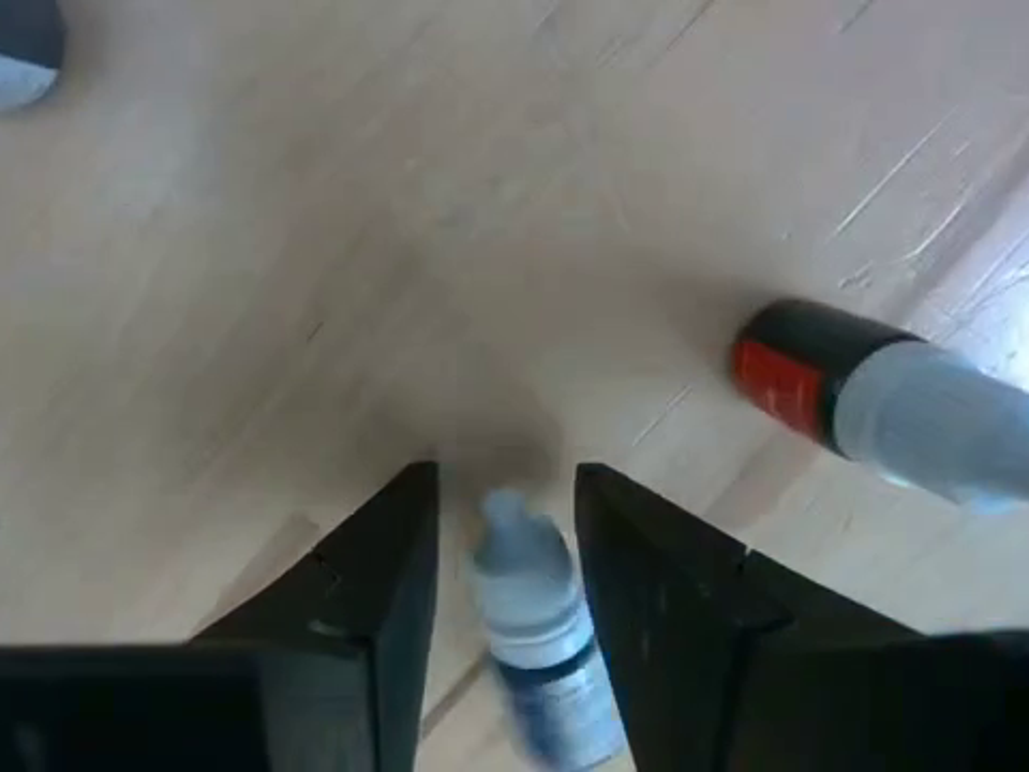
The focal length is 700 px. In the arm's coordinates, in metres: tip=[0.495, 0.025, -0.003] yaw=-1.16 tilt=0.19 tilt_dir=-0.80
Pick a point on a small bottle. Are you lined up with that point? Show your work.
Small bottle: at (532, 625)
Going straight down, the gripper lands at: (514, 494)
Error right in the image ≈ 0.001 m
Error up in the image ≈ -0.019 m
Image right, in the arm's axes = (cos(yaw), sin(yaw)) = (cos(-1.16), sin(-1.16)) = (0.399, -0.917)
Image up, in the arm's axes = (-sin(yaw), cos(yaw)) = (0.917, 0.399)
Move = error right × image right + error up × image up = 0.001 × (0.399, -0.917) + (-0.019) × (0.917, 0.399) = (-0.017, -0.008) m
Target = tip + move = (0.495, 0.025) + (-0.017, -0.008) = (0.478, 0.017) m
Distance to move = √((-0.017)² + (-0.008)²) = 0.019 m
Lined up (within 0.02 m)? 0.019 < 0.02, so yes
